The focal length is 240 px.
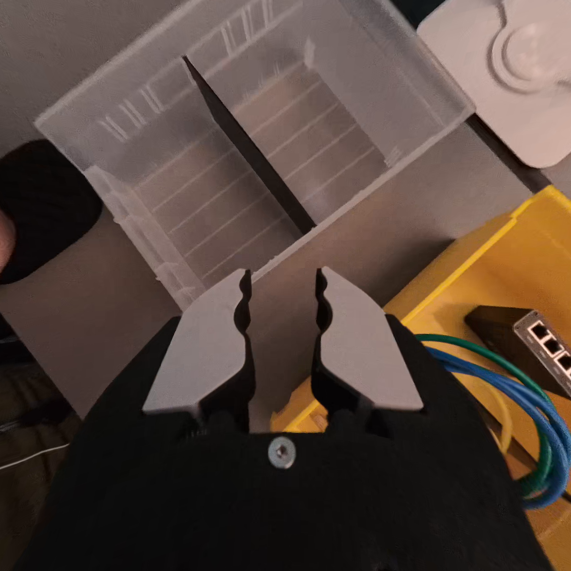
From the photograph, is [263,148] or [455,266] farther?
[263,148]

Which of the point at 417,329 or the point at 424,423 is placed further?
the point at 417,329

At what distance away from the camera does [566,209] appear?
0.174 meters

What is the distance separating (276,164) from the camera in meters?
0.289

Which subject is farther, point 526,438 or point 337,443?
point 526,438

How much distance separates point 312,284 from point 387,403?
0.221m

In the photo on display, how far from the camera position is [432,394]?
0.215 ft

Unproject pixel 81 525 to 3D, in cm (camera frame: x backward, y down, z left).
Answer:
(-4.1, 4.1, 3.5)

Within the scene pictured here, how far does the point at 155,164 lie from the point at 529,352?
432 mm

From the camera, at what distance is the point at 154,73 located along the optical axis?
8.44 inches

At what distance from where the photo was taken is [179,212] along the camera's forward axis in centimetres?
29.2

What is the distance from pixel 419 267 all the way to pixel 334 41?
272mm

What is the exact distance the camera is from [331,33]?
26.2 centimetres

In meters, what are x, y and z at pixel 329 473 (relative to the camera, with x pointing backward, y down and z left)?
(-0.047, 0.037, -0.009)

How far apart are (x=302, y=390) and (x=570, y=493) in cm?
23.0

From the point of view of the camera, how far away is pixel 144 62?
0.204m

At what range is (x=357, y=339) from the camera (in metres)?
0.083

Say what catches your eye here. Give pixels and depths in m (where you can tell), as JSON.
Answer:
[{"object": "yellow bin", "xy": [463, 271]}, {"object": "dark divider", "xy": [247, 148]}, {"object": "dark network switch", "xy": [522, 346], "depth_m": 0.212}, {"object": "clear bin", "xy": [216, 173]}, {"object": "green cord", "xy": [480, 350]}]
